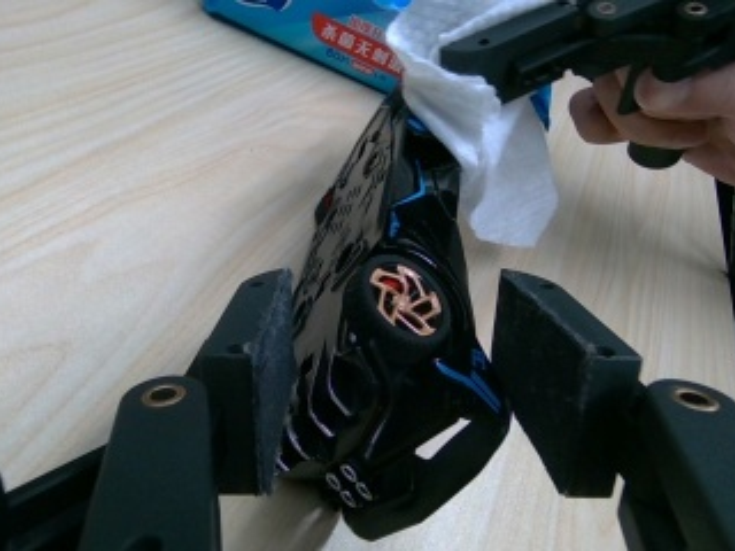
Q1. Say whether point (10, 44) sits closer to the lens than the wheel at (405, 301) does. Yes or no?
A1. No

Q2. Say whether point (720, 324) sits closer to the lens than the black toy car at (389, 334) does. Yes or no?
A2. No

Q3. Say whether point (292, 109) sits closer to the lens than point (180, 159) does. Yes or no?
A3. No

